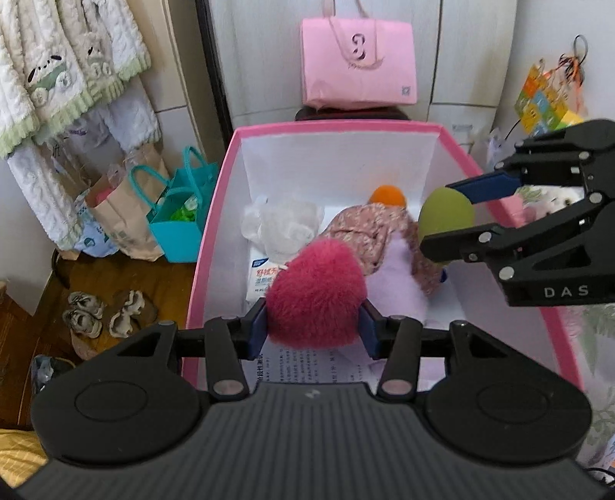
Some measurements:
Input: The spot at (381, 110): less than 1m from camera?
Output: Yes.
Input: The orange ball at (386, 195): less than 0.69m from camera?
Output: Yes.
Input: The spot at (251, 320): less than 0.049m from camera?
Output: No.
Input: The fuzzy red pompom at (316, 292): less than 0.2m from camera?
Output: Yes.
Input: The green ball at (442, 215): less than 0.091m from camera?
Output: No.
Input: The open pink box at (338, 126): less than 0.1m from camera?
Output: No.
